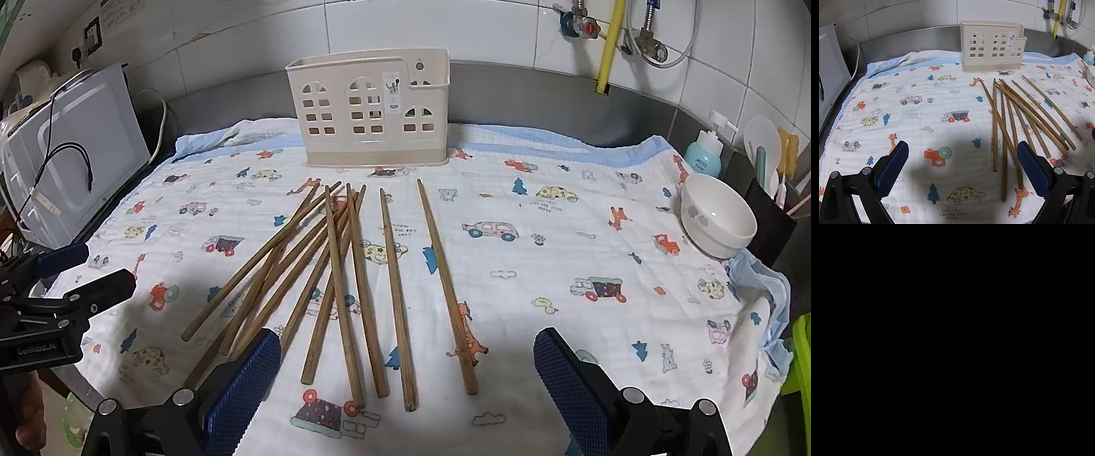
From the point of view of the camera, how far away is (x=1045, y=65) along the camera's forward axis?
416 millimetres

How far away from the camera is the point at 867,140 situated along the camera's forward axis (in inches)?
8.70

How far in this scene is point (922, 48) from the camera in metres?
0.413

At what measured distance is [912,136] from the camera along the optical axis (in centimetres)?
23.1

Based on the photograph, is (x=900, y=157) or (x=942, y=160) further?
(x=942, y=160)

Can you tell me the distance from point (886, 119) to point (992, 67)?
12.17 inches

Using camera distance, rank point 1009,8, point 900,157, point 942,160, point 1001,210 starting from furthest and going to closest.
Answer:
1. point 1009,8
2. point 942,160
3. point 1001,210
4. point 900,157

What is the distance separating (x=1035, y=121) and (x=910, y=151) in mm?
241

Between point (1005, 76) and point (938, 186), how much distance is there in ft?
1.047

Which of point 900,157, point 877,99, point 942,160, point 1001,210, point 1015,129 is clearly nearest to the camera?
point 900,157

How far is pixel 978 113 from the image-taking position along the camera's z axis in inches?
10.33

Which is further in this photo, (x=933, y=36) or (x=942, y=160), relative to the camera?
(x=933, y=36)

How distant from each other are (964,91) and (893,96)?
0.177 metres

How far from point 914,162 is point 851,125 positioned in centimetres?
19.5

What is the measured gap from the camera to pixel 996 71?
1.217 feet

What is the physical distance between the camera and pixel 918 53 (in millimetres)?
405

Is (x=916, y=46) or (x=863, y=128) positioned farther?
(x=916, y=46)

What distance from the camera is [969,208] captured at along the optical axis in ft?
0.477

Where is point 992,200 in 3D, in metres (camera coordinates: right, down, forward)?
(0.047, 0.123, 0.152)

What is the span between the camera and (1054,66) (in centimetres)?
41.7

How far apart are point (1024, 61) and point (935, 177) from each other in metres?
0.467

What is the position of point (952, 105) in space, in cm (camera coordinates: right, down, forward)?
(-1.0, -1.3, 27.9)

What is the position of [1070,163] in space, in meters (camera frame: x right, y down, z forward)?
(0.206, 0.099, 0.166)
